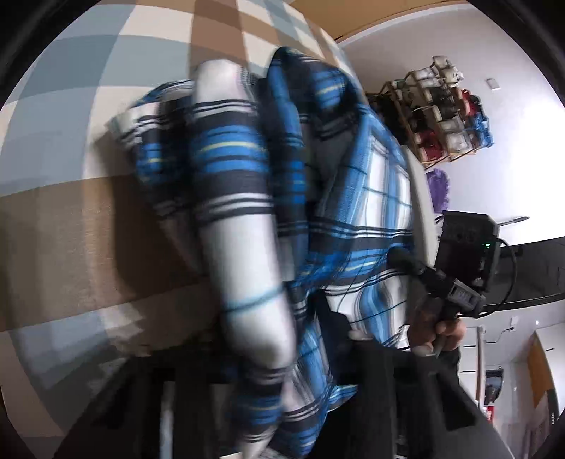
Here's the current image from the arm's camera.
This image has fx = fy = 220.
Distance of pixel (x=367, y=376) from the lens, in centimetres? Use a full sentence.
The distance from the camera to pixel (x=367, y=376) is 5.5 centimetres.
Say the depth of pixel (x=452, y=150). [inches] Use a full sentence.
Seen from the camera, pixel (x=452, y=150) lies at a depth of 36.4 inches.
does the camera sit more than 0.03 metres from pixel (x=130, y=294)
Yes
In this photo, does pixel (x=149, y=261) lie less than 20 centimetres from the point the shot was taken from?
Yes
